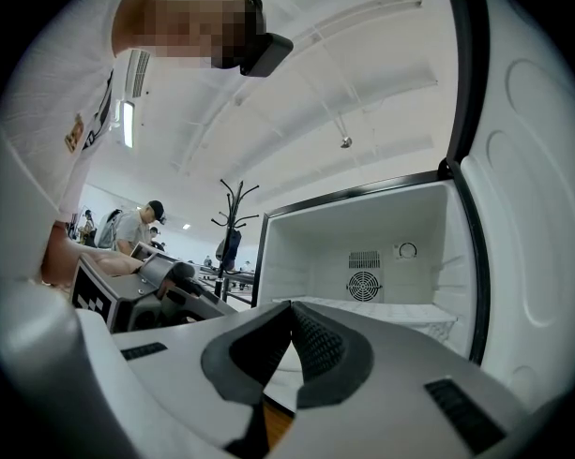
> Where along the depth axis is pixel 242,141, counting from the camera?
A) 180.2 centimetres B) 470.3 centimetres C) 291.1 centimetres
C
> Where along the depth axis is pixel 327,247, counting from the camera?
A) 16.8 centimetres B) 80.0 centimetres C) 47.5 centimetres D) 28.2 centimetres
C
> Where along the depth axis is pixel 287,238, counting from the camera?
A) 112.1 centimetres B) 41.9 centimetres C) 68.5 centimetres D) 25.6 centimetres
B
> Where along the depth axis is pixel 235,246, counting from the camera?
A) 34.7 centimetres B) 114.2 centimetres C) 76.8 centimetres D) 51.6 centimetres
B
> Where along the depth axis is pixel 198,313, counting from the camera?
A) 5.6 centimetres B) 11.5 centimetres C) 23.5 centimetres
B
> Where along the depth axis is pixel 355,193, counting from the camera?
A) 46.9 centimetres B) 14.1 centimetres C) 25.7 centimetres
C
